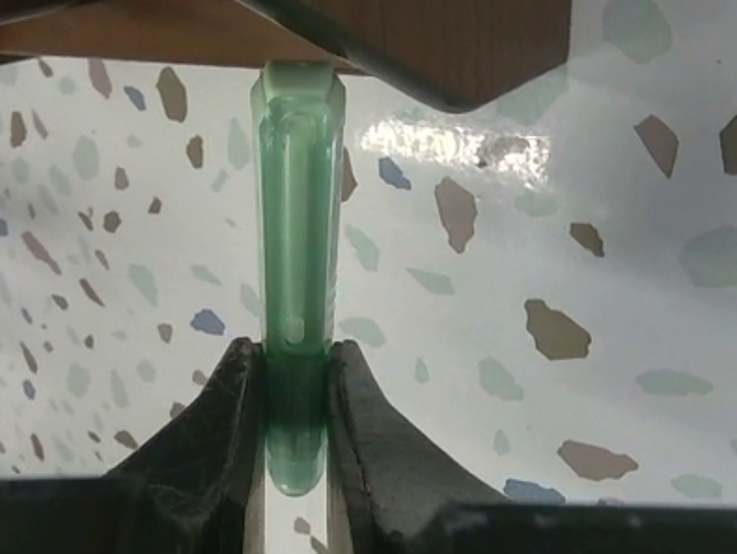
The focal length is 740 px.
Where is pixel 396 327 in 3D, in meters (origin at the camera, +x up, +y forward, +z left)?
(-0.015, 0.229, -0.008)

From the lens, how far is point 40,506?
0.107ft

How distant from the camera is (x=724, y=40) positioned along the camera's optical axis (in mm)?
151

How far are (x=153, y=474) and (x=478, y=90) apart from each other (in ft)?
0.300

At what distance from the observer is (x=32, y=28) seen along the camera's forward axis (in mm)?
205

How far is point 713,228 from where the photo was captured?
0.165 metres

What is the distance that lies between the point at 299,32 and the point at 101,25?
0.369 feet

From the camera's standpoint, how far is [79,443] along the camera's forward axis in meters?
0.393

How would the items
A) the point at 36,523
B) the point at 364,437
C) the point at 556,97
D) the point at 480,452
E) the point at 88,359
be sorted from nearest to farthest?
the point at 36,523, the point at 364,437, the point at 556,97, the point at 480,452, the point at 88,359

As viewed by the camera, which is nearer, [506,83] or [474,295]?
[506,83]

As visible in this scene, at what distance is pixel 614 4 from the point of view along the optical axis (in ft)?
0.523

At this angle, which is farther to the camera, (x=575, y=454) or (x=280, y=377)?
(x=575, y=454)

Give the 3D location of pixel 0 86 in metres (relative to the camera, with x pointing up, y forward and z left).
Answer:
(0.084, 0.309, 0.162)

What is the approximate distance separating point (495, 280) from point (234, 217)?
0.098 m

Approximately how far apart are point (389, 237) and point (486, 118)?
4.8cm

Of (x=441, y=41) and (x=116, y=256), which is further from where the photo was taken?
(x=116, y=256)

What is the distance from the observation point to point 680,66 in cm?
15.7

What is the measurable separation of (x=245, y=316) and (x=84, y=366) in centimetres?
13.5

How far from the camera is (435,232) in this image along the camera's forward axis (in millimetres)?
207

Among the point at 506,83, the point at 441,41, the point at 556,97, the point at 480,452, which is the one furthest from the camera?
the point at 480,452

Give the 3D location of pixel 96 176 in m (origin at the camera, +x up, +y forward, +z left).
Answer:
(0.041, 0.291, 0.111)

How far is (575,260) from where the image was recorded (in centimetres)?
18.6
